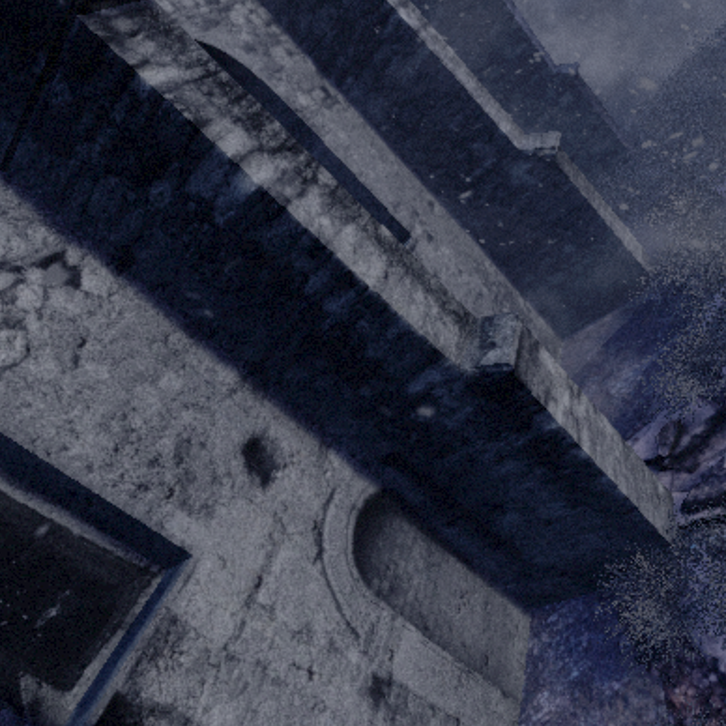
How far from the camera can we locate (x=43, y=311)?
141 inches

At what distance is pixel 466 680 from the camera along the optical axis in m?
4.17

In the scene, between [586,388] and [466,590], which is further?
[586,388]

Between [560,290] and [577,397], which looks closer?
[577,397]

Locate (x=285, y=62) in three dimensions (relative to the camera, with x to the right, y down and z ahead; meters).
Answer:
(-0.77, -3.15, 6.70)

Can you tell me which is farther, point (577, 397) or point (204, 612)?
point (577, 397)

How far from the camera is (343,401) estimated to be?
13.8ft

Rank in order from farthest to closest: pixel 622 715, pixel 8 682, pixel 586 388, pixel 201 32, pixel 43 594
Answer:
pixel 586 388, pixel 201 32, pixel 622 715, pixel 43 594, pixel 8 682

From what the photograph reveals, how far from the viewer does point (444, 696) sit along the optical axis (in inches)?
157

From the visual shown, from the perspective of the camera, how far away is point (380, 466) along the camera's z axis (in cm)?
450

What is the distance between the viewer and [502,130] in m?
6.93

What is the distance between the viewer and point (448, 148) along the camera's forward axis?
7.24m

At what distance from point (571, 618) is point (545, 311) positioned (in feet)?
14.8

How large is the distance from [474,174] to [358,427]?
14.1 feet

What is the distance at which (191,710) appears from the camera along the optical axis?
3.00 metres

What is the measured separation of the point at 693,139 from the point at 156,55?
8.07 meters

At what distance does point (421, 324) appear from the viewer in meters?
3.70

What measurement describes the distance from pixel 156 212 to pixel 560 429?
110 inches

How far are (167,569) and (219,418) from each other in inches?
37.9

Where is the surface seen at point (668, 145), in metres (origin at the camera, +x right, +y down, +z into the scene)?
(4.78, -3.36, 9.06)

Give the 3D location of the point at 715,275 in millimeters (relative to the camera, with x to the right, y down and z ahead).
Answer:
(3617, -882, 5821)

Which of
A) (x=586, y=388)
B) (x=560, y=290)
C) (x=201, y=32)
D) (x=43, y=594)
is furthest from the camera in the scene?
(x=560, y=290)

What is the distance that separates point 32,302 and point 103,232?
64 cm
